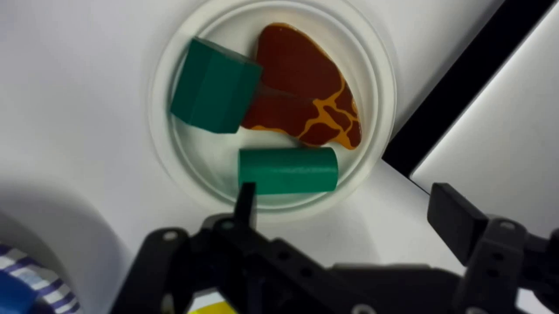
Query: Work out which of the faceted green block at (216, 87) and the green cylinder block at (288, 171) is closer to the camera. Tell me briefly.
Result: Looks like the faceted green block.
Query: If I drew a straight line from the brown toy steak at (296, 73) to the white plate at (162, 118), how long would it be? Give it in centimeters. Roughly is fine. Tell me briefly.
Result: Approximately 8 cm.
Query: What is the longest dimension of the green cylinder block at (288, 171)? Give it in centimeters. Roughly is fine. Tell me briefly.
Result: 6 cm or so.
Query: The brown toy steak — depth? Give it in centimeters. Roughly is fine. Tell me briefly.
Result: Somewhere near 20 cm.
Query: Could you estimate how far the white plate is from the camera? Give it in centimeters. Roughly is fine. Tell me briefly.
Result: It's roughly 19 cm from the lens.
